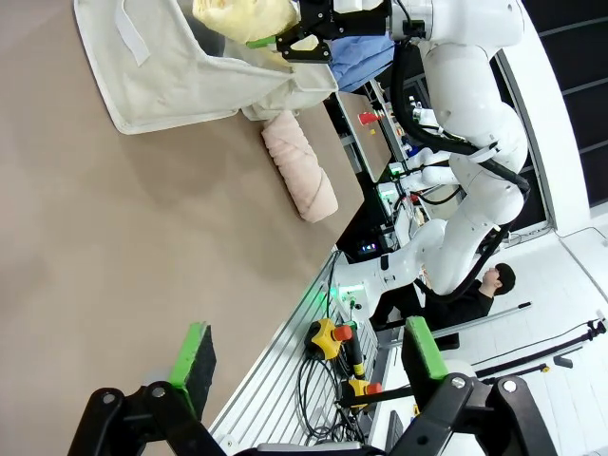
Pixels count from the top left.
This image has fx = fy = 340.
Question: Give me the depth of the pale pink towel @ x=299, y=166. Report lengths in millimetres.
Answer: 625 millimetres

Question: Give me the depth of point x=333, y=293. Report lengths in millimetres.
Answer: 1015 millimetres

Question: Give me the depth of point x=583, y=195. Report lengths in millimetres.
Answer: 3191 millimetres

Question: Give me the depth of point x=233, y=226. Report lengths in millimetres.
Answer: 476 millimetres

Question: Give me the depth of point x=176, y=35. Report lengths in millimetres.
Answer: 274 millimetres

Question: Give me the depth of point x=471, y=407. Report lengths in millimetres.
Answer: 85 millimetres

